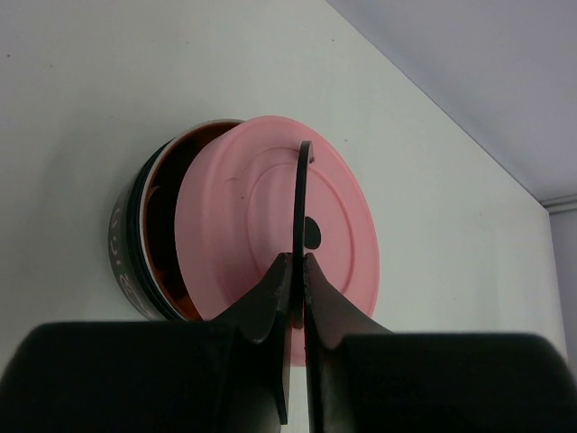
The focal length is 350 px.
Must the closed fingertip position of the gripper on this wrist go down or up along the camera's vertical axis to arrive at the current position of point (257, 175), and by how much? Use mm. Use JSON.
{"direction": "up", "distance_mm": 37}

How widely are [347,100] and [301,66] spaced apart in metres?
0.066

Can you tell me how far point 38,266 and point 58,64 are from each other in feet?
0.380

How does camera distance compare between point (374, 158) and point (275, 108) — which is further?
point (374, 158)

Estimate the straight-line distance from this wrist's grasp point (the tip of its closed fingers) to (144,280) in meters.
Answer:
0.068

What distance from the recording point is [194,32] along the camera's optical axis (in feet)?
0.871

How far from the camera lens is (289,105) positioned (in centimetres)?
31.6

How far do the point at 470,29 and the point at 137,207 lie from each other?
44.8cm

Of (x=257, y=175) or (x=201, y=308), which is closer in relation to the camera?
(x=201, y=308)

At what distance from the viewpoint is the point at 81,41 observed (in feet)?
0.694

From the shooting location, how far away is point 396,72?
45.8cm

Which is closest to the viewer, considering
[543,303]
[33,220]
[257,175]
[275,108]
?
[257,175]

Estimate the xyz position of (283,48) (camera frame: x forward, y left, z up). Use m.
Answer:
(0.326, 0.009, 0.157)

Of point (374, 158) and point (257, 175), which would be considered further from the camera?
point (374, 158)

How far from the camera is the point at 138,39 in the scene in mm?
236

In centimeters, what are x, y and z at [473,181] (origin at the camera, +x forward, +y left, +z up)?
(54.8, -28.3, 5.5)

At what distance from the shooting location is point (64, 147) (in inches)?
7.66

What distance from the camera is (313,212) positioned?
0.176 metres

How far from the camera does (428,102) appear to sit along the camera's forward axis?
0.501 meters

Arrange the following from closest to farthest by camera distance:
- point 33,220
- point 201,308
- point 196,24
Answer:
point 201,308 < point 33,220 < point 196,24

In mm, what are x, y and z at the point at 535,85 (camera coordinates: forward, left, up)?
(487, -338, 184)

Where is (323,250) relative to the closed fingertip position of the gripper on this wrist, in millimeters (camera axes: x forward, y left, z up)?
(27, -14, 3)

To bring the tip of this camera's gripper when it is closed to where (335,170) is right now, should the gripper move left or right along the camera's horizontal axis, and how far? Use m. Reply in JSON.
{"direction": "right", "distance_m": 0.023}

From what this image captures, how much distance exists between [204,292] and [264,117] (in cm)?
8.4

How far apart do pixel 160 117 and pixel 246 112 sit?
7.3cm

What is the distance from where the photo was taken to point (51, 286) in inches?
7.04
